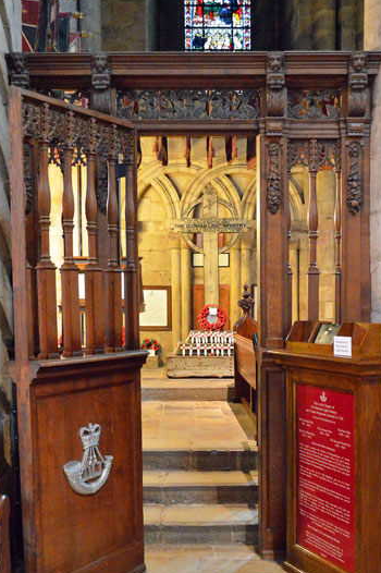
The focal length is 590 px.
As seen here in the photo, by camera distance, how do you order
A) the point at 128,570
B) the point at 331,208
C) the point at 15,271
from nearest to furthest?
1. the point at 15,271
2. the point at 128,570
3. the point at 331,208

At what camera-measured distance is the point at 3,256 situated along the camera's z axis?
3.16 m

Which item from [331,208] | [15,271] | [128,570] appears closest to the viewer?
[15,271]

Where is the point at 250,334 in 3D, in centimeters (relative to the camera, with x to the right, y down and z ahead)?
(64, 51, 621)

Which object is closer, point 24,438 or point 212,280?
point 24,438

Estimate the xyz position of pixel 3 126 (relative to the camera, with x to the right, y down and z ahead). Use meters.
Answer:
(-0.99, -0.84, 3.20)

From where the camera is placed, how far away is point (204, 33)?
1170 centimetres

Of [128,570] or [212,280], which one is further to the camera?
[212,280]

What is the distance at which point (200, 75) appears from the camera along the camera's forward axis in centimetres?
346

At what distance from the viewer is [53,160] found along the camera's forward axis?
3099 mm

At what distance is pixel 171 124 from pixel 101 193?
0.61 metres

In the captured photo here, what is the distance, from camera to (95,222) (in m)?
3.17

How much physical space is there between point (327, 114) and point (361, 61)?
34 cm

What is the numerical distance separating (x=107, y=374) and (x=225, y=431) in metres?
2.18

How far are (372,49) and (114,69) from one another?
148 centimetres

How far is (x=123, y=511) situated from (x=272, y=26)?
1062cm

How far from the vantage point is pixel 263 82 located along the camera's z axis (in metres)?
3.51

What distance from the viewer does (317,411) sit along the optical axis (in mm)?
3138

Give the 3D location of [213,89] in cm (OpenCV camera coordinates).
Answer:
(14, -116, 356)

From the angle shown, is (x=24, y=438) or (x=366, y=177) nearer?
(x=24, y=438)

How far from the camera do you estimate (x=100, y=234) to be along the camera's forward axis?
346 centimetres

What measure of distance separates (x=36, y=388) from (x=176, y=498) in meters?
1.70

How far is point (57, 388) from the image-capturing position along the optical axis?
2.89m
